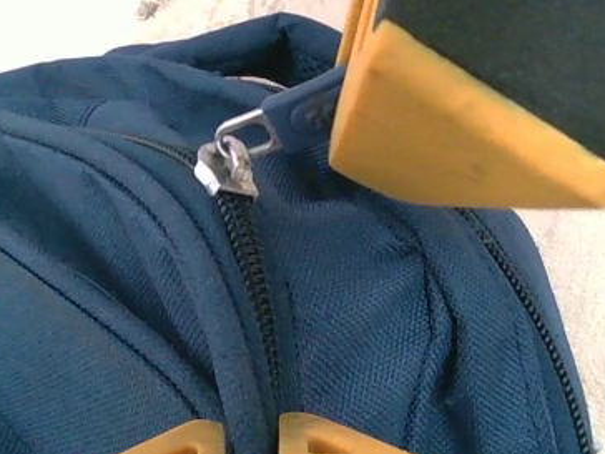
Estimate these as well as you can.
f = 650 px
From the camera's viewpoint, is the spot at x=536, y=107 closer in than the spot at x=130, y=5? (Y/N)
Y.

The spot at x=555, y=168 — depth? Answer in a sentence.
The range from the camera to the spot at x=555, y=168 is 6.8 cm.

what is distance of the spot at x=266, y=453 to the camera
Answer in a sentence.
The spot at x=266, y=453 lies at roughly 8.1 cm from the camera.

Looking at this photo, what's the depth of the spot at x=597, y=117? Answer in a sentence.
From the lens, the spot at x=597, y=117 is about 6.4 cm away.

How far back from the lens is the spot at x=541, y=25? Answer in a sentence.
In this image, the depth of the spot at x=541, y=25 is roughly 6.0 cm.

Say the depth of the spot at x=356, y=263. Answer in a sentence.
The distance from the camera to the spot at x=356, y=263 is 14.8 cm.

